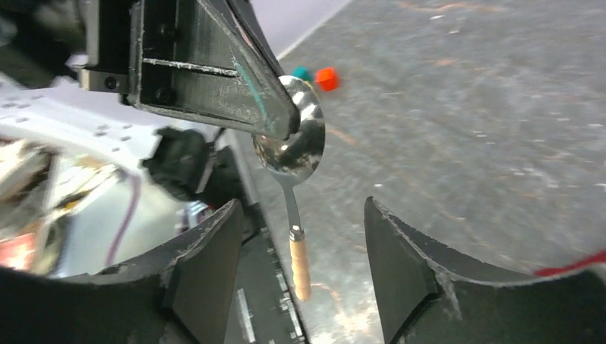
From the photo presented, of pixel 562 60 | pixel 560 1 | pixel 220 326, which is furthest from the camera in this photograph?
pixel 560 1

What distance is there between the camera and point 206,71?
149mm

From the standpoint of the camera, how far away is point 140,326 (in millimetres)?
61

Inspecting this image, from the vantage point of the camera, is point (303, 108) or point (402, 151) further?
point (402, 151)

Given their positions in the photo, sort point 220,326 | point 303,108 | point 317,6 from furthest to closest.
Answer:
1. point 317,6
2. point 303,108
3. point 220,326

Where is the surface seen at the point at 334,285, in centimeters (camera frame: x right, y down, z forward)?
(3.7, 13.2, 38.3)

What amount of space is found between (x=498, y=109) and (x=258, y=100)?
34.7 cm

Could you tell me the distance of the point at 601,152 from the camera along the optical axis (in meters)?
0.30

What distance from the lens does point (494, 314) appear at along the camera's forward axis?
0.167 feet

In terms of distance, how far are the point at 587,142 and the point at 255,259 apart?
0.40 meters

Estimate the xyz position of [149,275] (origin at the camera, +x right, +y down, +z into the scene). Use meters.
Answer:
(-0.031, 0.021, 0.067)

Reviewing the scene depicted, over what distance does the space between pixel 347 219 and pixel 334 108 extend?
19.2cm

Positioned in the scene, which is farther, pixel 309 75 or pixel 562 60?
pixel 309 75

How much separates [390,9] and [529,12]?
0.708 ft

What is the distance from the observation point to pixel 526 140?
1.133 ft

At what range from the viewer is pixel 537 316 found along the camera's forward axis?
0.144ft

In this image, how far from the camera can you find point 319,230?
0.43m

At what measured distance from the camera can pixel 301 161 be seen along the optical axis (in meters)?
0.15

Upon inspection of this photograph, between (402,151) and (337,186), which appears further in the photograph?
(337,186)

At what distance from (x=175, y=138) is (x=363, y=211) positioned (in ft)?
0.87

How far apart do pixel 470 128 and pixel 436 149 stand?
0.150 ft

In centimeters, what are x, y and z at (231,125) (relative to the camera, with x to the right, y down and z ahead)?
(-3.1, -2.0, 14.6)

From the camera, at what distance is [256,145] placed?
0.525 feet
